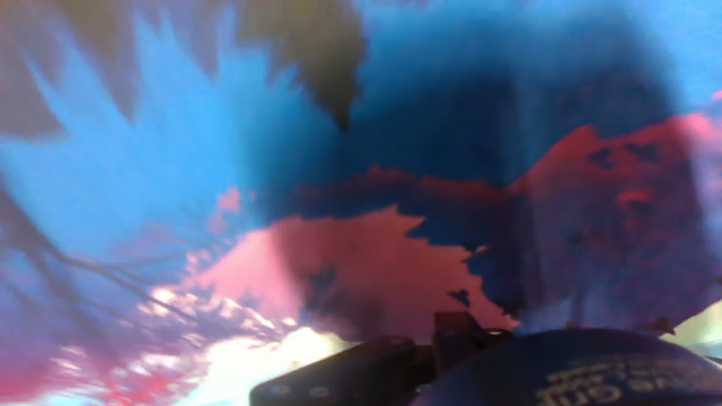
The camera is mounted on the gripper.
Which is closest to the camera between point [50, 350] and point [38, 55]?
Answer: Point [38, 55].
Is point [122, 160] at less than 0.29 metres from the camera? Answer yes or no.
Answer: Yes.
does point [557, 243] exceed 0.42 metres in distance from the camera
Answer yes or no.
Answer: No.
